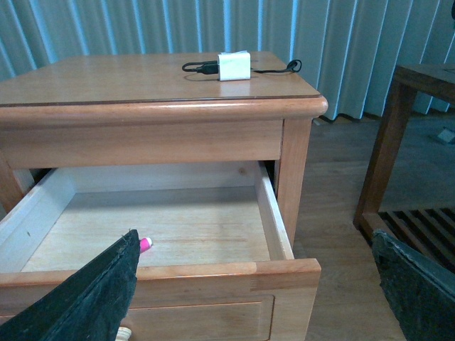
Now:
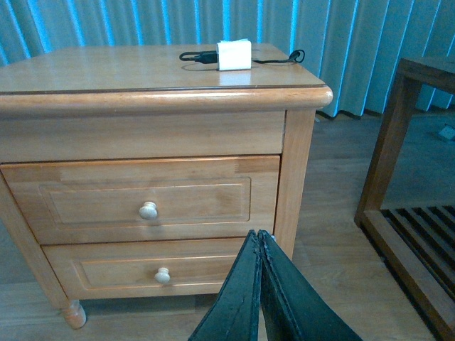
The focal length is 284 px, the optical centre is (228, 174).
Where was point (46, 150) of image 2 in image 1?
[56, 157]
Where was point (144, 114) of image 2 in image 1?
[150, 123]
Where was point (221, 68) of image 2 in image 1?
[222, 78]
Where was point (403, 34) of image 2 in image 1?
[401, 38]
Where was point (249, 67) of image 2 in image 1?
[248, 77]
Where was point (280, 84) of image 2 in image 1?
[278, 94]
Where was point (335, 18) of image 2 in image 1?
[334, 23]
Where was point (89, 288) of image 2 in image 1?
hidden
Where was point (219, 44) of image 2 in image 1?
[220, 56]
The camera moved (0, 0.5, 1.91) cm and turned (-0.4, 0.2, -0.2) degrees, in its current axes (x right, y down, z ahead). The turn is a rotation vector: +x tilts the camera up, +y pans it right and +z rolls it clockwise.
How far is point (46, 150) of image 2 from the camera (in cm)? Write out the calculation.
In image 1: (56, 157)
Lens distortion: small
Corrected for the turn = (56, 157) rotated by (0.4, -0.2, 0.2) degrees = (55, 154)
Parallax in x = 55 - 46 = 9 px, too small to triangulate
Estimated depth ≈ 35.6 cm
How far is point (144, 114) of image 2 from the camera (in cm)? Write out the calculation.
In image 1: (150, 123)
Lens distortion: small
Corrected for the turn = (150, 123) rotated by (0.4, -0.2, 0.2) degrees = (149, 121)
Parallax in y = 121 - 114 = 7 px, too small to triangulate
Estimated depth ≈ 33.4 cm
